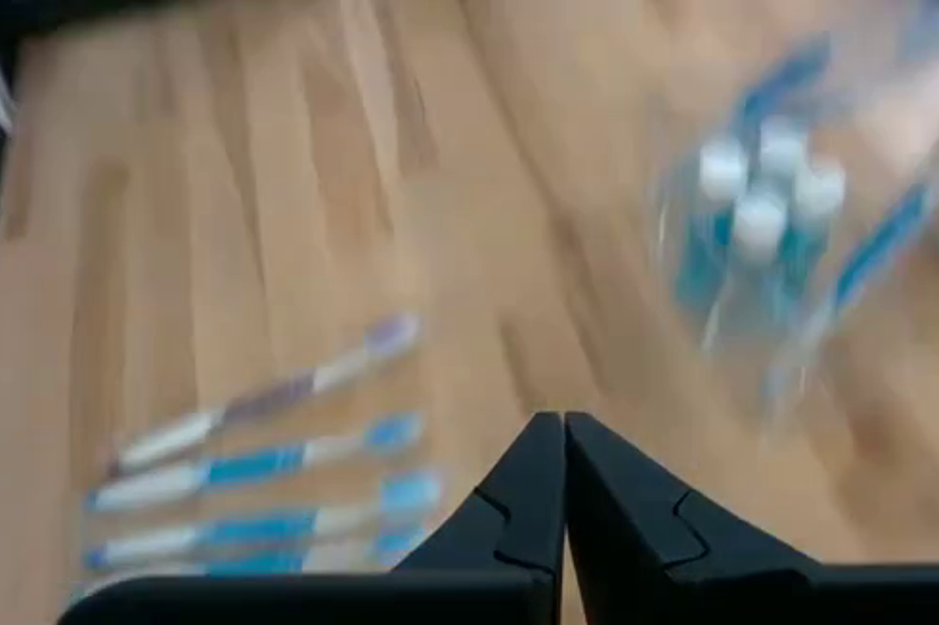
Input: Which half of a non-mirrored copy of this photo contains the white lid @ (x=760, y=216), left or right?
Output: right
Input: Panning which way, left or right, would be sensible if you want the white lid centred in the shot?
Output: right
